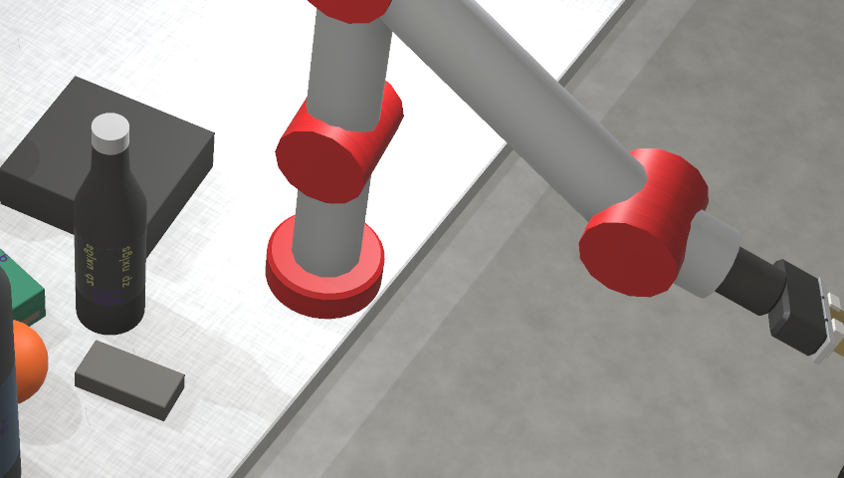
In the real scene, the bottle at (109, 234) and the box at (66, 158) are separated by 19 cm, point to point.
In the real scene, the block at (129, 380) and the surface at (286, 111) are separated by 37 cm, point to point.
In the real scene, the surface at (550, 64) and the surface at (494, 198) are separated by 114 cm, point to point.
In the real scene, the surface at (24, 337) and the surface at (467, 235) are separated by 150 cm, point to point.
In the real scene, the surface at (576, 42) and the surface at (320, 263) are separated by 44 cm, point to point.
The distance from the camera to the block at (129, 380) is 179 cm.
The surface at (286, 111) is more remote from the camera than the bottle at (109, 234) by 30 cm.
